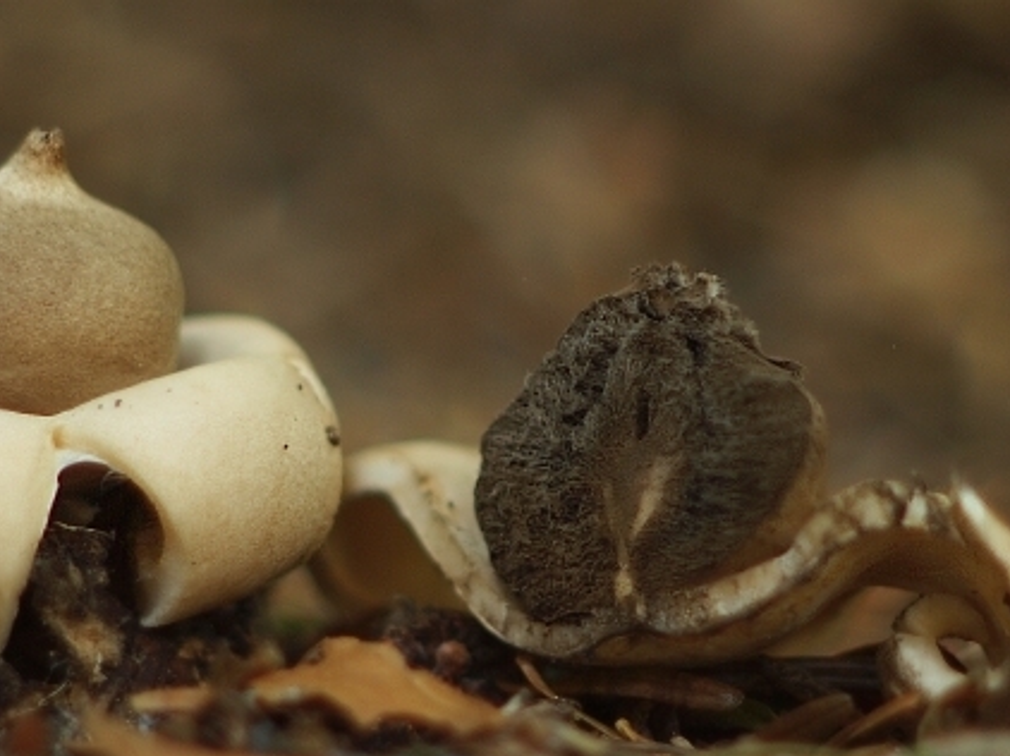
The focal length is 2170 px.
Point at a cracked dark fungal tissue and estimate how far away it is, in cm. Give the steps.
Location: (649, 450)
Opposite edges: (501, 575), (764, 355)
Size in the image = √((764 - 501)² + (575 - 355)²) = 343 px
Actual size ≈ 2.0 cm
Depth = focal length × actual size / size in the image = 2170 × 2.0 / 343 = 12.7 cm
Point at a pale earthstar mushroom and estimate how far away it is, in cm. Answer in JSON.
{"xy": [688, 517], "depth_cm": 12.5}
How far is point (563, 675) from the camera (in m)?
0.13
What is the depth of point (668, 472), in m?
0.12
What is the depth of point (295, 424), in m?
0.13
